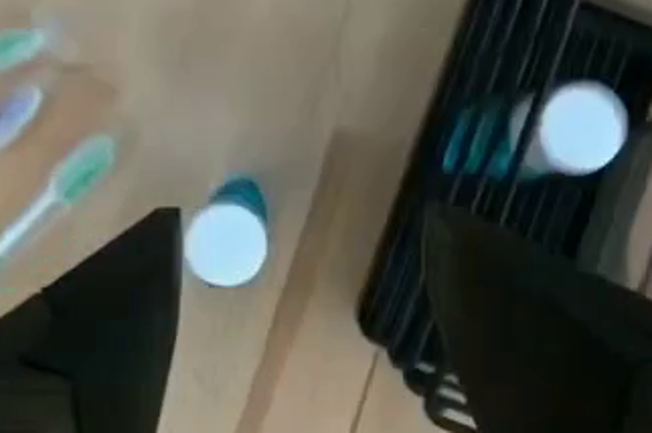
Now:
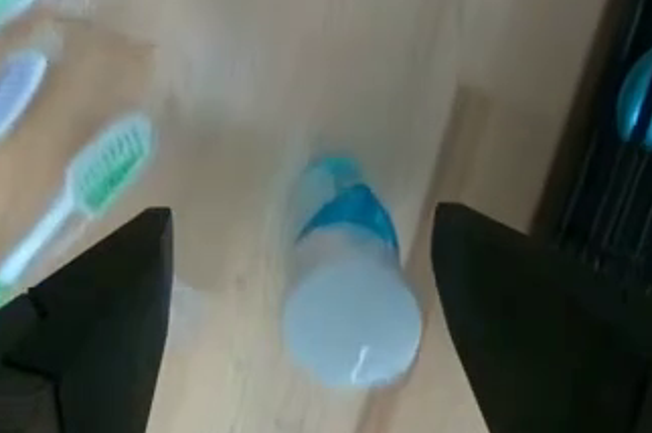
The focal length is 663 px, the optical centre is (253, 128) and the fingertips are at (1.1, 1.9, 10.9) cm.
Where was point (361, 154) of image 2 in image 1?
[265, 171]
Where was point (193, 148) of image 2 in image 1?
[144, 161]
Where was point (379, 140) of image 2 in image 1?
[278, 161]
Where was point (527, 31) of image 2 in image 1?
[383, 89]
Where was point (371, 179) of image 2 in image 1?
[268, 189]
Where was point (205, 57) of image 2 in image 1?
[158, 97]
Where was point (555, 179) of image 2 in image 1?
[401, 193]
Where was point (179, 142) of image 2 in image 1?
[134, 156]
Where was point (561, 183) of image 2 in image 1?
[405, 196]
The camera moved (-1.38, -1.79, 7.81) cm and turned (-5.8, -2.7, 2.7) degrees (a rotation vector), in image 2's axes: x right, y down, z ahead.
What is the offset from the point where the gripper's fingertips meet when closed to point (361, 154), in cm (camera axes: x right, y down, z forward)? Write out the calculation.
Match in image 1: (265, 171)
Lens distortion: small
Without the rotation = (265, 171) rotated by (5.8, 2.7, -2.7) degrees = (297, 102)
Disparity in x = 297 - 361 = -64 px
Pixels from centre = 297 - 253 = 44 px
Depth = (focal length · move right - pixels from centre · move ahead) / disparity = (663 · (-1.38) - 44 · 7.81) / (-64) = (-914.94 - 343.64) / (-64) = -1258.58 / (-64) = 19.7 cm
Right of the camera = (x - centre x) · depth / focal length = (361 - 253) · 19.7 / 663 = 3.2 cm
Down from the camera = (y - centre y) · depth / focal length = (154 - 128) · 19.7 / 663 = 0.8 cm
Offset = (right, down, depth) - fingertips = (3.2, 0.8, 19.7) - (1.1, 1.9, 10.9) = (2.1, -1.1, 8.8) cm
Would the fingertips close on that exact spot? no
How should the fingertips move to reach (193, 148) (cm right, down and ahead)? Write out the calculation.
Match in image 1: (144, 161)
Lens distortion: small
Without the rotation = (144, 161) rotated by (5.8, 2.7, -2.7) degrees = (176, 98)
Disparity in y = 98 - 148 = -50 px
Pixels from centre = 98 - 128 = -30 px
Depth = (focal length · move down - pixels from centre · move ahead) / disparity = (663 · (-1.79) - (-30) · 7.81) / (-50) = (-1186.77 - (-234.3)) / (-50) = -952.47 / (-50) = 19.0 cm
Right of the camera = (x - centre x) · depth / focal length = (193 - 253) · 19.0 / 663 = -1.7 cm
Down from the camera = (y - centre y) · depth / focal length = (148 - 128) · 19.0 / 663 = 0.6 cm
Offset = (right, down, depth) - fingertips = (-1.7, 0.6, 19.0) - (1.1, 1.9, 10.9) = (-2.8, -1.3, 8.1) cm
Would the fingertips close on that exact spot? no
